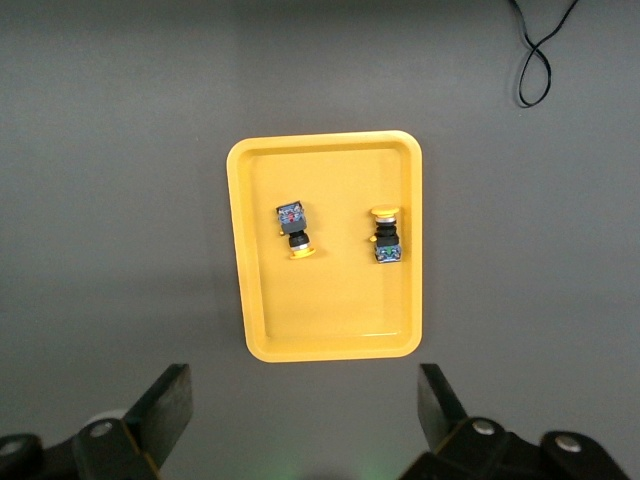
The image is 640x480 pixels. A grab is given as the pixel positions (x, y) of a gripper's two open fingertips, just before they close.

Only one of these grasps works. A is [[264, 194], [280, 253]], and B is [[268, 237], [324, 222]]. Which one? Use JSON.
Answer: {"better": "B", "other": "slips"}

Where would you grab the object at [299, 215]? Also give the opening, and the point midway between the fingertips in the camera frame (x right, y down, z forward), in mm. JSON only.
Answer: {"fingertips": [[276, 233], [315, 223]], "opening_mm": 59, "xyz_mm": [-40, -19, 566]}

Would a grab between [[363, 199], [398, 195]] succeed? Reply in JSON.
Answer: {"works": false, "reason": "slips"}

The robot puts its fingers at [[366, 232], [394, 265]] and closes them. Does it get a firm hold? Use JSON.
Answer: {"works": true}

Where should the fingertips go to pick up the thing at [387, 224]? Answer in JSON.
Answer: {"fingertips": [[366, 235], [401, 233]]}

